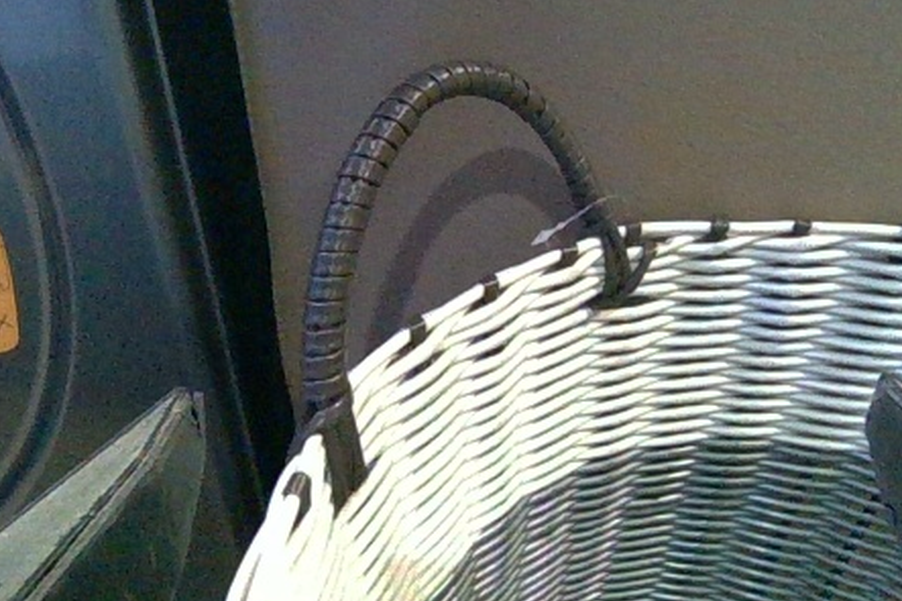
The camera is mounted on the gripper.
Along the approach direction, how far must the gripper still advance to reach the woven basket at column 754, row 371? 19 cm
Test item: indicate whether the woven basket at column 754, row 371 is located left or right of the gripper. right
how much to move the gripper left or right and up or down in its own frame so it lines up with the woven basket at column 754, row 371 right: 12 cm / down: 16 cm
